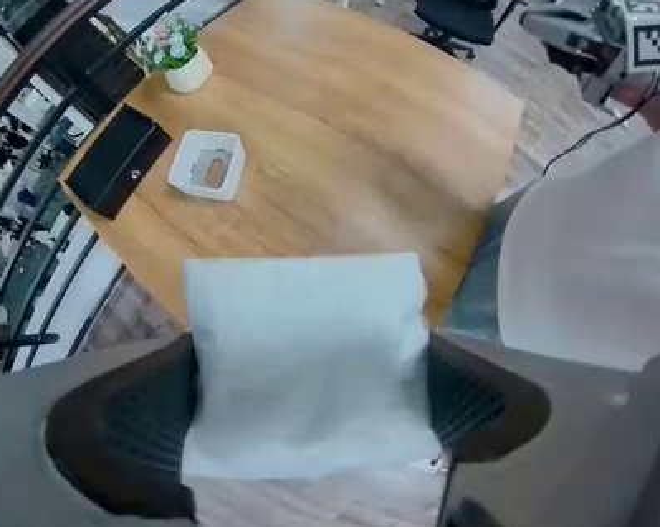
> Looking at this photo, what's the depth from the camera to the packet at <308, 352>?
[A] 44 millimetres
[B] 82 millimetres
[B]
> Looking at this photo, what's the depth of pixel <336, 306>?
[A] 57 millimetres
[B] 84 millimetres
[B]
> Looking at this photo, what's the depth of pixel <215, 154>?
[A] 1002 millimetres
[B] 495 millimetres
[B]
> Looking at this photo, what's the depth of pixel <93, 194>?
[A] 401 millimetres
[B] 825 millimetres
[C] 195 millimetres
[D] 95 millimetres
[A]
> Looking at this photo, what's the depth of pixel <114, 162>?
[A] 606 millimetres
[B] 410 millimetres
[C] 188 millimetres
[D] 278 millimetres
[B]
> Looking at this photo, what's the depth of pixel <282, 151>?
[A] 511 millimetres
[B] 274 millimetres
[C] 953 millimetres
[A]
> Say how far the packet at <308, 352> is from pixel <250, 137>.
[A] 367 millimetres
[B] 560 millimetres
[B]
